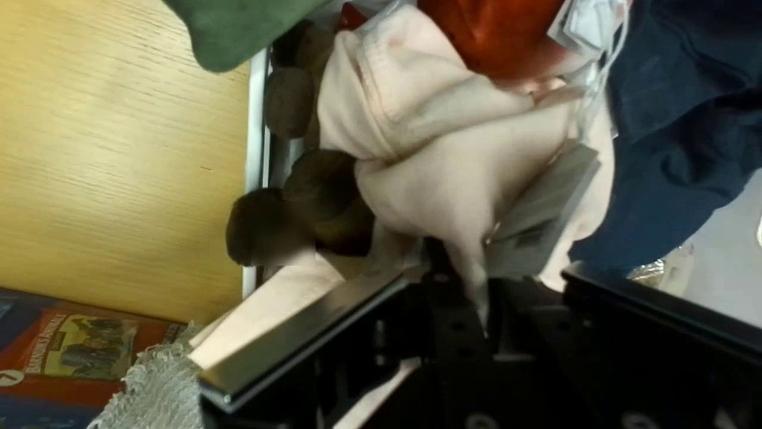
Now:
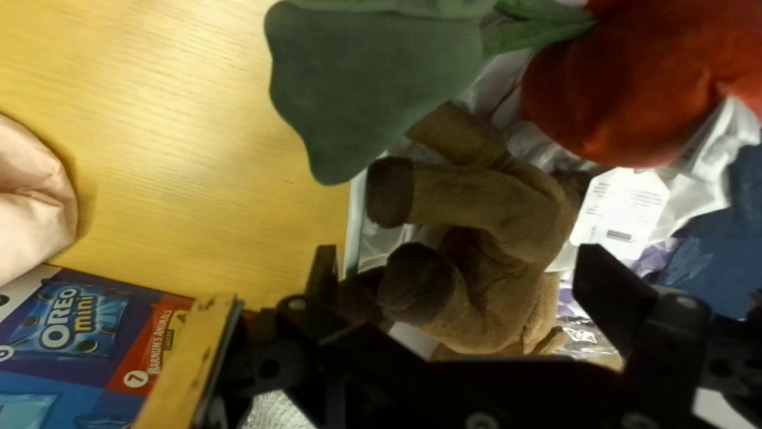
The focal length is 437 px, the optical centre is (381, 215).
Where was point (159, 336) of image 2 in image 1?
[46, 337]
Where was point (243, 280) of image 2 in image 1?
[154, 283]
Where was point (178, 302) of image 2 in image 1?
[75, 309]
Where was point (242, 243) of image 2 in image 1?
[153, 240]
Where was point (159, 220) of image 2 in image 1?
[57, 214]
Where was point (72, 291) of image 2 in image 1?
out of view
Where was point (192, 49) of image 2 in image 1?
[98, 28]
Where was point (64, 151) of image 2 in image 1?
out of view
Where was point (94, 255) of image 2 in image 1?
out of view
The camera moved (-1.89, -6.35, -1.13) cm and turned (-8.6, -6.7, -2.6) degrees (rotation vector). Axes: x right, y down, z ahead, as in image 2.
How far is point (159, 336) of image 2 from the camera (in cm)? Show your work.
Same point in image 1: (46, 337)
Lens distortion: small
Without the rotation = (46, 337) rotated by (8.6, 6.7, 2.6) degrees = (125, 250)
Shift in y = 250 - 336 = -86 px
Pixels from centre = 250 - 215 = 35 px
Depth = (focal length * move down - pixels from centre * move ahead) / shift = (437 * (-6.35) - 35 * (-1.13)) / (-86) = (-2774.95 - (-39.55)) / (-86) = -2735.4 / (-86) = 31.8 cm
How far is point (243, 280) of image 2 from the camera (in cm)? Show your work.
Same point in image 1: (154, 283)
Lens distortion: small
Without the rotation = (154, 283) rotated by (8.6, 6.7, 2.6) degrees = (216, 206)
Shift in y = 206 - 280 = -74 px
Pixels from centre = 206 - 215 = -9 px
Depth = (focal length * move down - pixels from centre * move ahead) / shift = (437 * (-6.35) - (-9) * (-1.13)) / (-74) = (-2774.95 - 10.17) / (-74) = -2785.12 / (-74) = 37.6 cm
